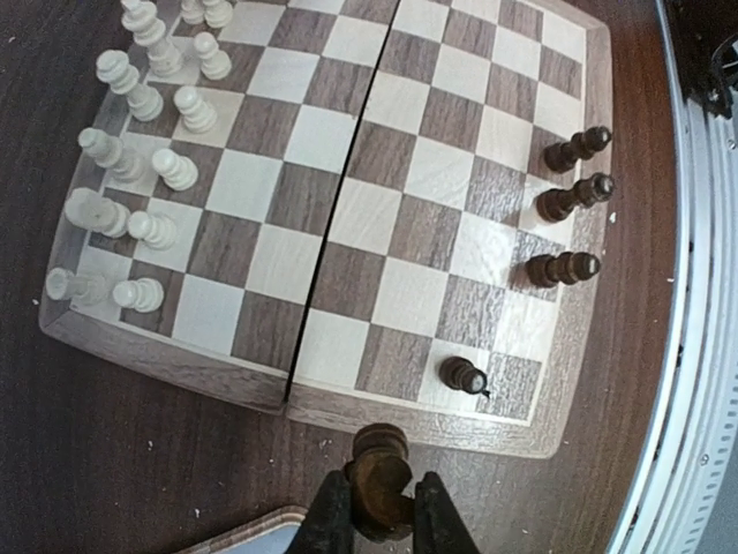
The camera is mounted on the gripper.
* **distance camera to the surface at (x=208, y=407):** 19 centimetres
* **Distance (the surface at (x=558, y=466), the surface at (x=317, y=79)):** 26 centimetres
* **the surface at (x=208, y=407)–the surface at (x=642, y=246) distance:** 29 centimetres
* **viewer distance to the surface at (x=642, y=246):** 22 centimetres
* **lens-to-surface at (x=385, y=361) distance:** 17 centimetres
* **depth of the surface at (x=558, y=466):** 21 centimetres
